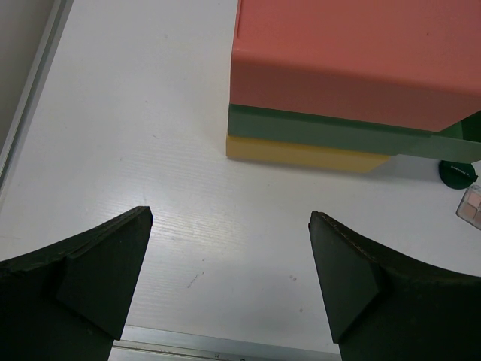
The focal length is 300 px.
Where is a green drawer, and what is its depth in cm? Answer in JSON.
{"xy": [249, 122], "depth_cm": 28.6}
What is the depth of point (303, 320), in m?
0.369
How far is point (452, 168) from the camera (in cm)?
42.4
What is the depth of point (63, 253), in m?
0.085
